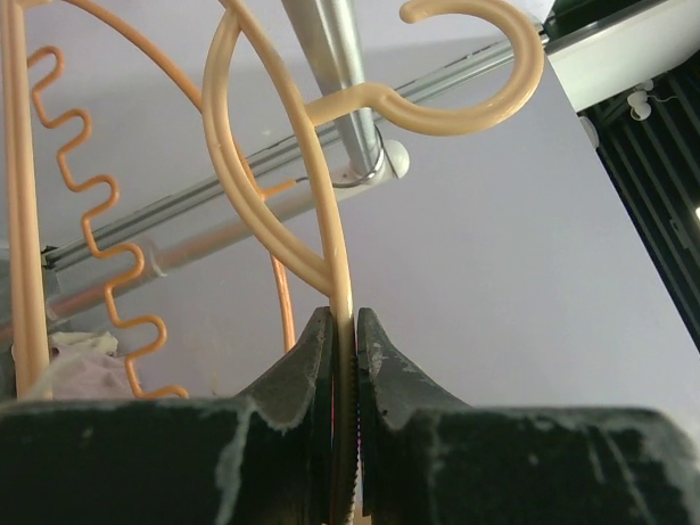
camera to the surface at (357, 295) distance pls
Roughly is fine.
Estimated at 30 in.
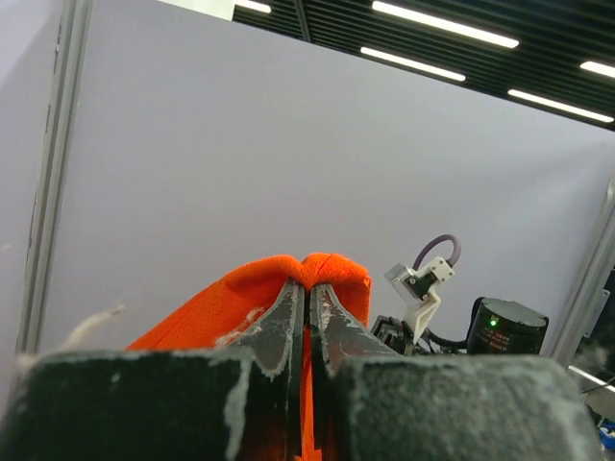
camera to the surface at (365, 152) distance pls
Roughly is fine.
Estimated at 27 in.
